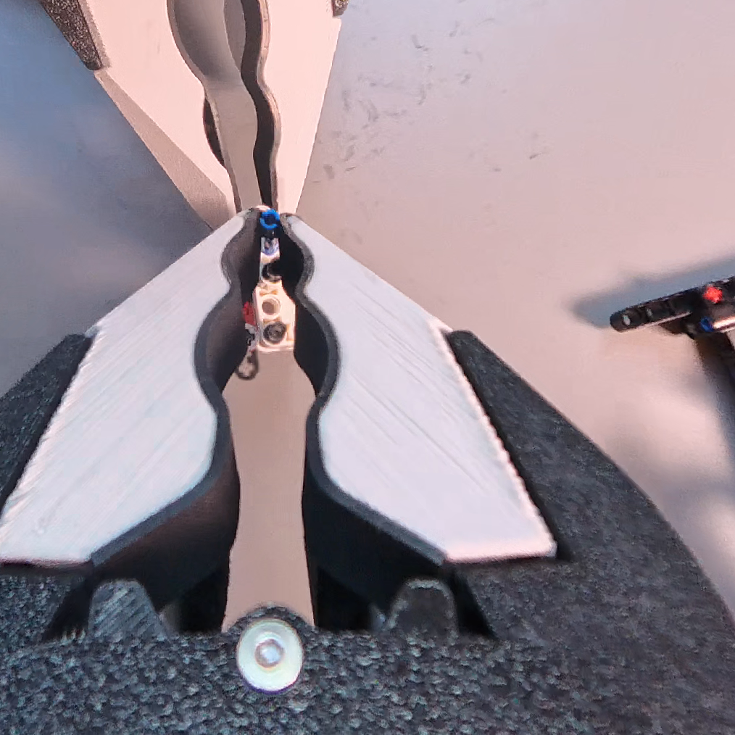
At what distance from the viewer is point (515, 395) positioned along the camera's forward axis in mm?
91

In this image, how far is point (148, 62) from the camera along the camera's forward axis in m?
0.126

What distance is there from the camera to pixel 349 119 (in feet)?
0.660

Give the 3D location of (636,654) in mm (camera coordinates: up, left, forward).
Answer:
(-26, -24, 65)

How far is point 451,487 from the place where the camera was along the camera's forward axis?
77 mm

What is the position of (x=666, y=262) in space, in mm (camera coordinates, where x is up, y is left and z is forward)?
(39, -100, 214)

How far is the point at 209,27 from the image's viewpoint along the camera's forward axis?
0.639 ft

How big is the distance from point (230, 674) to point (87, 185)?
18.4 centimetres

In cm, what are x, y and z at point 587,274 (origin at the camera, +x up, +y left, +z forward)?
(3.5, -7.3, 21.1)

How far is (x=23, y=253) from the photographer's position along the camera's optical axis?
18.5 cm

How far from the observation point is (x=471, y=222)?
0.206m

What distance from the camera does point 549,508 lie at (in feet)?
0.250

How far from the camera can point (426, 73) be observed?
0.205m

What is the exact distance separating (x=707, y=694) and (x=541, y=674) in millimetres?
17
